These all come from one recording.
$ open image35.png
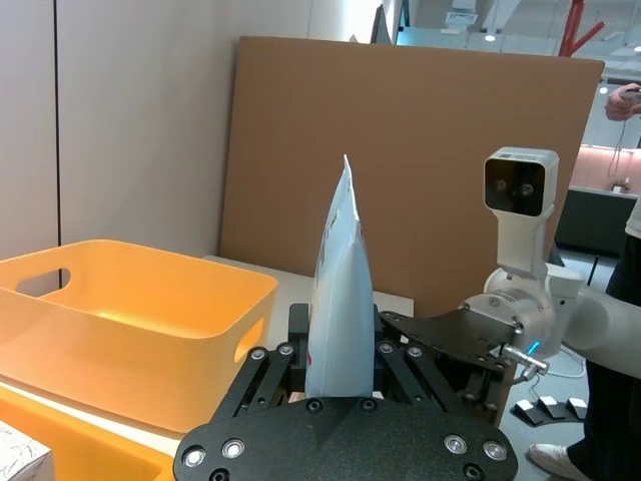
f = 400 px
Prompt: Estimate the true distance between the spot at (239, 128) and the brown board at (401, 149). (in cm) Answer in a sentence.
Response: The brown board at (401, 149) lies at a distance from the spot at (239, 128) of about 36.8 cm.

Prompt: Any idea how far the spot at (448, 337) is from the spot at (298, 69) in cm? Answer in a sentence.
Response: The Euclidean distance from the spot at (448, 337) to the spot at (298, 69) measures 73.7 cm.

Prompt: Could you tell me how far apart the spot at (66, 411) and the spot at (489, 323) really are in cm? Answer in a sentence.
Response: The straight-line distance between the spot at (66, 411) and the spot at (489, 323) is 41.5 cm.

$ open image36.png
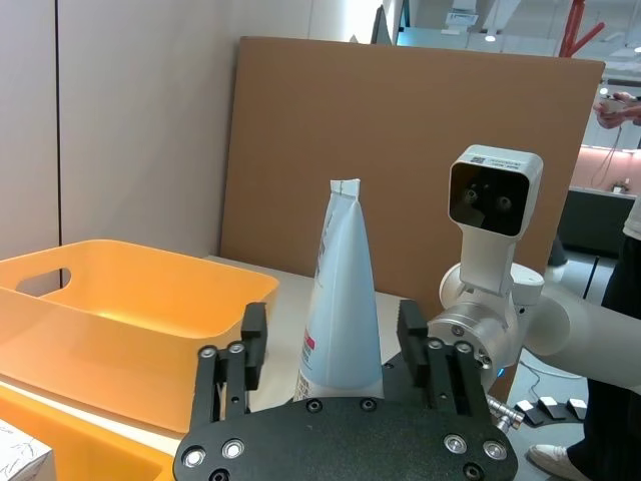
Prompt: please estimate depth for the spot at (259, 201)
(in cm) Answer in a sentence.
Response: The z-distance from the camera to the spot at (259, 201) is 92.5 cm.

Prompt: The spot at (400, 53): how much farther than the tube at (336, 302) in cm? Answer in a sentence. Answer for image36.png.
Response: The range offset of the spot at (400, 53) beyond the tube at (336, 302) is 61.8 cm.

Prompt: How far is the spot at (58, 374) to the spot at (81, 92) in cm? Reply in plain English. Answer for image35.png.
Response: Straight-line distance, the spot at (58, 374) to the spot at (81, 92): 36.1 cm.

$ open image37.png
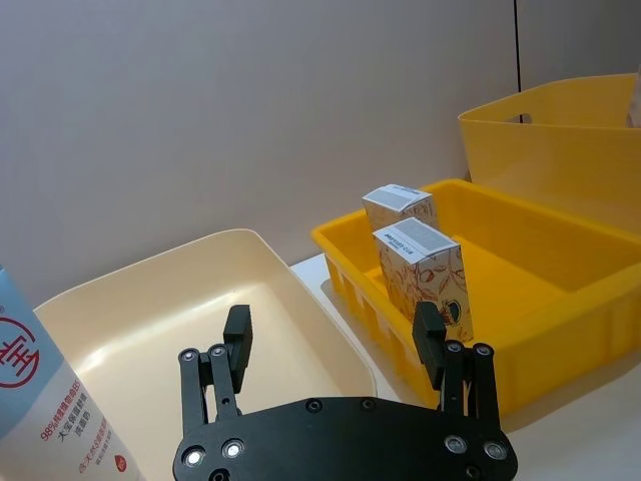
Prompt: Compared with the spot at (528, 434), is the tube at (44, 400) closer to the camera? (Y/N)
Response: Y.

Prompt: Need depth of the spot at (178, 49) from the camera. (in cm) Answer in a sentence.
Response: The spot at (178, 49) has a depth from the camera of 39.2 cm.

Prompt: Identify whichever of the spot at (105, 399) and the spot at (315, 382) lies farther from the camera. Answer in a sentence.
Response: Of the two, the spot at (105, 399) and the spot at (315, 382), the farther is the spot at (105, 399).

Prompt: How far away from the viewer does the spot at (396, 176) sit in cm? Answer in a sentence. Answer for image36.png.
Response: The spot at (396, 176) lies at roughly 82.1 cm from the camera.

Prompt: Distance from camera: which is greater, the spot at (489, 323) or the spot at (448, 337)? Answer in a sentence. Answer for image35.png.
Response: Between the spot at (489, 323) and the spot at (448, 337), the greater distance from the camera belongs to the spot at (489, 323).

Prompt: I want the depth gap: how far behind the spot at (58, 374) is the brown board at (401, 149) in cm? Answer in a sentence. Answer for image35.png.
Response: The camera's distance to the brown board at (401, 149) is greater than its distance to the spot at (58, 374) by 40.8 cm.

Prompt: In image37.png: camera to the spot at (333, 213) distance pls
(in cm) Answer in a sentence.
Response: In camera coordinates, the spot at (333, 213) has a depth of 51.6 cm.

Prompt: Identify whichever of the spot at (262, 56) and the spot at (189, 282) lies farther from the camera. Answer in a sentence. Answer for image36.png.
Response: Between the spot at (262, 56) and the spot at (189, 282), the object deeper in the scene is the spot at (262, 56).

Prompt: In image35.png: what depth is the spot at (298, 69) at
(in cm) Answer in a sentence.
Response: From the lens, the spot at (298, 69) is about 83.4 cm away.

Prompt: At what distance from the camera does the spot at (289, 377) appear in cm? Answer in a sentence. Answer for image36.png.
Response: The camera is separated from the spot at (289, 377) by 52.0 cm.

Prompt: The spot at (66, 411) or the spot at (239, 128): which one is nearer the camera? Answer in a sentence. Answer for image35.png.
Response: From the camera's viewpoint, the closer of the spot at (66, 411) and the spot at (239, 128) is the spot at (66, 411).

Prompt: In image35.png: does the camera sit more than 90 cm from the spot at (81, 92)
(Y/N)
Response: N.

